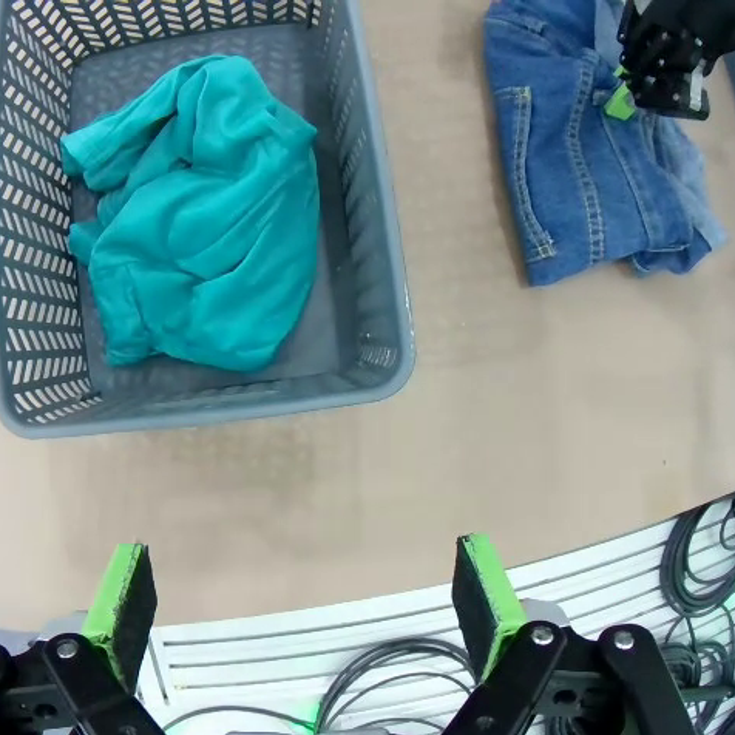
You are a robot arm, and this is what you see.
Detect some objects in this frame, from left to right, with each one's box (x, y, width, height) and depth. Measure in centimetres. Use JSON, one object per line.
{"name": "teal cloth", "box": [62, 56, 258, 315], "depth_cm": 33.8}
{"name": "folded blue denim shorts", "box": [485, 0, 241, 286], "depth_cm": 34.0}

